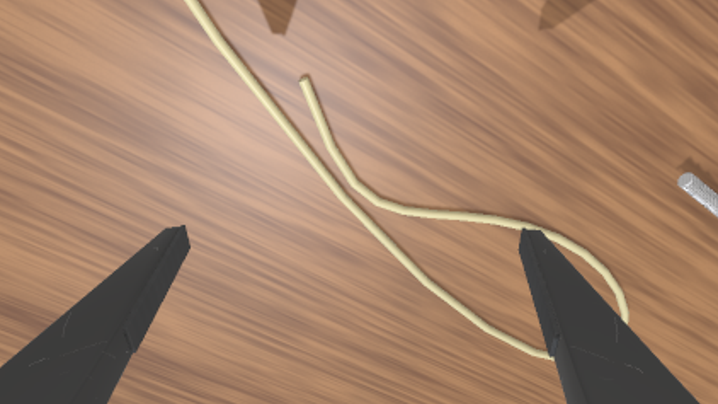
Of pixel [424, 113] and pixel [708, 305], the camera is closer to pixel [424, 113].
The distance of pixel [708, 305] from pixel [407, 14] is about seventeen centimetres.
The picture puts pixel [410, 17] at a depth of seventeen centimetres.
